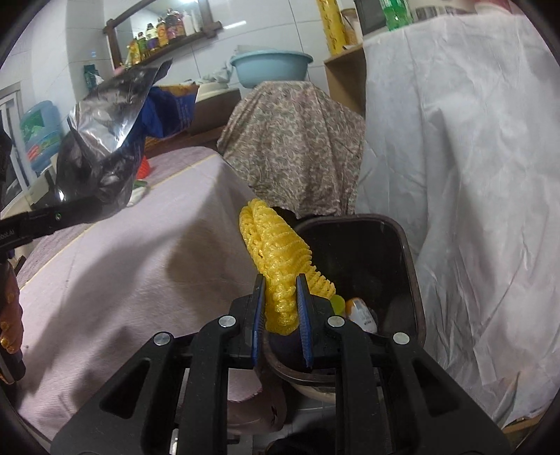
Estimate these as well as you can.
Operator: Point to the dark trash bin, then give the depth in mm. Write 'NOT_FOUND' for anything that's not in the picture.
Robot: 376,262, 417 millimeters
